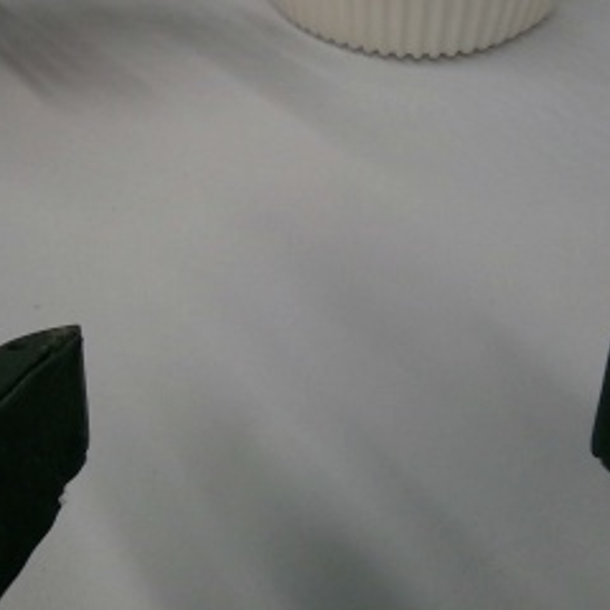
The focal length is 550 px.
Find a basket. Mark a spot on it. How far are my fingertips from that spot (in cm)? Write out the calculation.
Where the fingertips would meet: at (327, 337), depth ≈ 11.2 cm
Basket: at (413, 26), depth ≈ 22.4 cm
Ahead = object depth - fingertip depth = 22.4 - 11.2 = 11.2 cm
Right of the fingertips ≈ 4.4 cm
Down from the fingertips ≈ -12.0 cm
Straight-line distance = √(ahead² + right² + down²) = √(11.2² + 4.4² + (-12.0)²) = 17.0 cm
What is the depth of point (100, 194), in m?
0.215
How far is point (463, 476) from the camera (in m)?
0.141
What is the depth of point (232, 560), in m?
0.135
